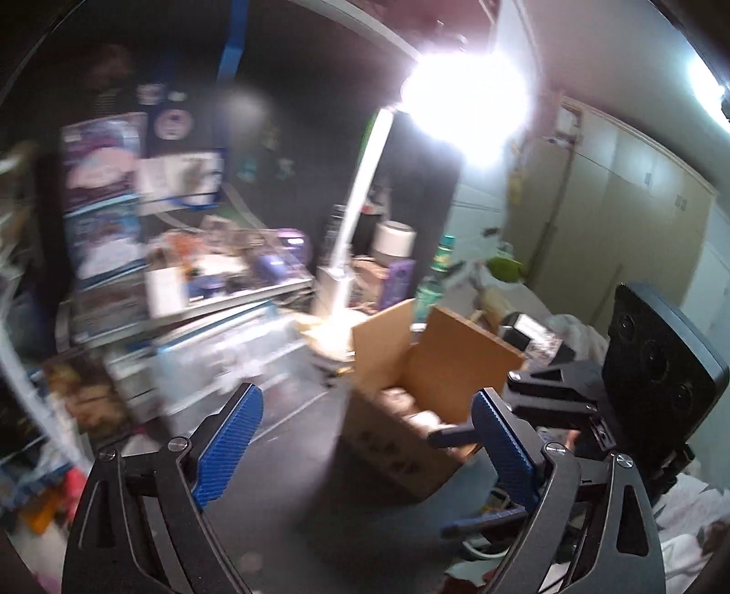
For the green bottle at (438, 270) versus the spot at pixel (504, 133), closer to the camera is the green bottle at (438, 270).
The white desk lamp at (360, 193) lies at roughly 44.8 cm from the camera.
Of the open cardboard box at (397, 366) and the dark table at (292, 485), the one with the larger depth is the open cardboard box.
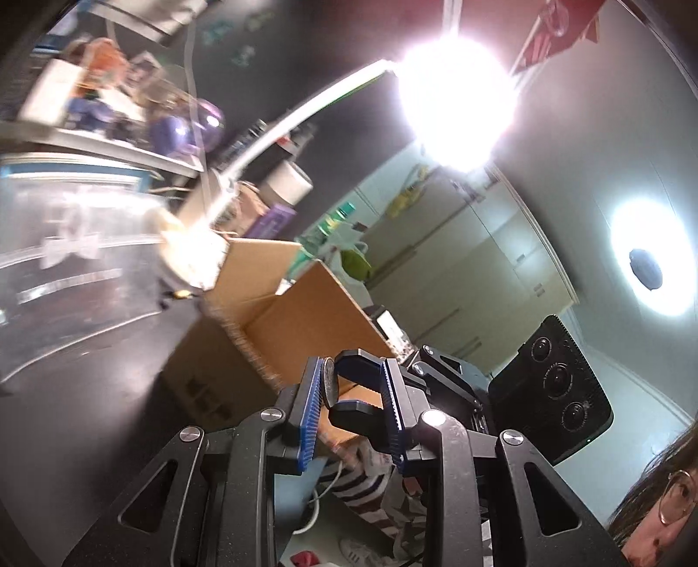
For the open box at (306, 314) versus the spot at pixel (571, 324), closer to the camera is the open box at (306, 314).
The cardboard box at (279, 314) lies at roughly 34.1 cm from the camera.
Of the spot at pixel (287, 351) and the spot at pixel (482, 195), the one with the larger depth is the spot at pixel (482, 195).
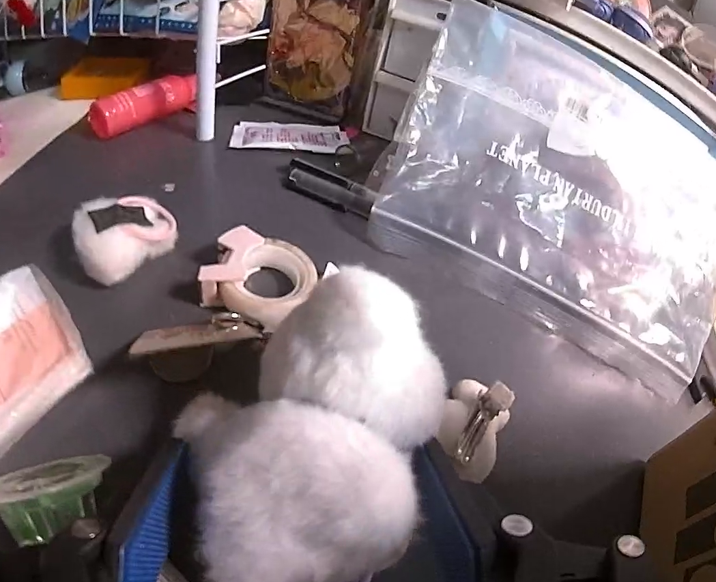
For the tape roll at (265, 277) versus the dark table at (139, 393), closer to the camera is the dark table.
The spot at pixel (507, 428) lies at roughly 16.5 cm from the camera.
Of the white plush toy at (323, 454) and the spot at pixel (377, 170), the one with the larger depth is the spot at pixel (377, 170).
